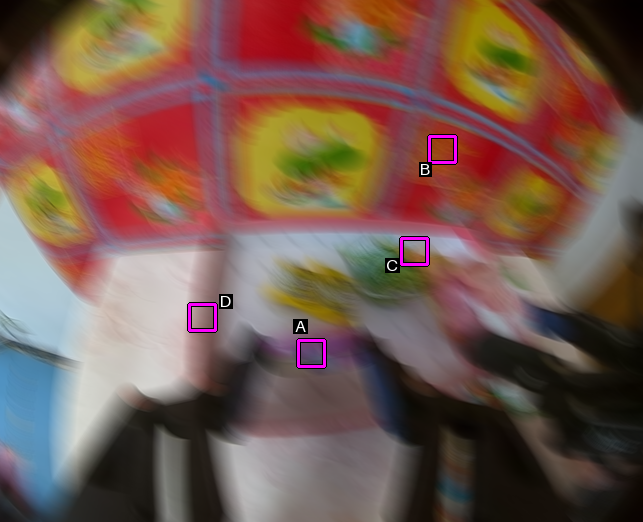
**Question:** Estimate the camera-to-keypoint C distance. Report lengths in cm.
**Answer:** 22.8 centimeters

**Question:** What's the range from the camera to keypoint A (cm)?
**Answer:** 10.0 centimeters

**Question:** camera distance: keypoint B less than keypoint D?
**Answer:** no

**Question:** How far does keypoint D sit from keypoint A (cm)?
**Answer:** 9.0 centimeters

